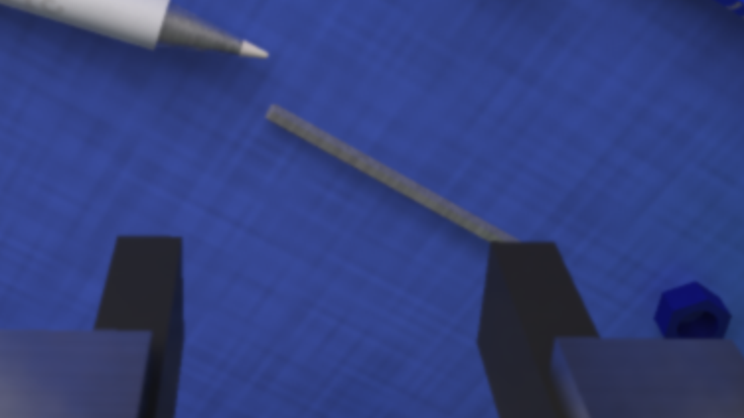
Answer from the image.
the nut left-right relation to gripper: Right
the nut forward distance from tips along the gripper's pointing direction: 6 centimeters
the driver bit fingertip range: 7 centimeters
